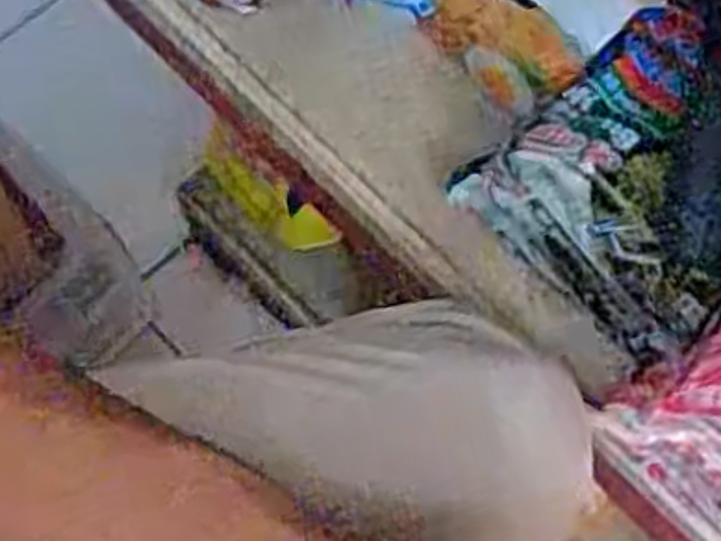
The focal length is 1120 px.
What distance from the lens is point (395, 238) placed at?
1.893 feet

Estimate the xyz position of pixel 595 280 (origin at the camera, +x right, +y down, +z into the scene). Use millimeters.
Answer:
(112, 3, 531)

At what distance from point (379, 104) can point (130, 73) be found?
2.200ft

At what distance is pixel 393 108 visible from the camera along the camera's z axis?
0.601 meters

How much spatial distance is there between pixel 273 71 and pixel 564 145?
17.3 centimetres

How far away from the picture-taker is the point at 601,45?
513 millimetres

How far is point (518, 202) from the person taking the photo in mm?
542

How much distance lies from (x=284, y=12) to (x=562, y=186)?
0.194 meters

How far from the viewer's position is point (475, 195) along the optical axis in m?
0.568

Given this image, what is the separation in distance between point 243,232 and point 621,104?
538mm

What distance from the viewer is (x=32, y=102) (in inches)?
48.21

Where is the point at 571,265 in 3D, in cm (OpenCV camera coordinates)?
(10.2, -0.4, 53.6)

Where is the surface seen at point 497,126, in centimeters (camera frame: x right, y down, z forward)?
(7.2, -7.6, 57.2)

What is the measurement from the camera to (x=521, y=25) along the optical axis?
0.536m

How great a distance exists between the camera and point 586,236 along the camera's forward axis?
0.523 m

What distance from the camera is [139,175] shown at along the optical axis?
49.94 inches
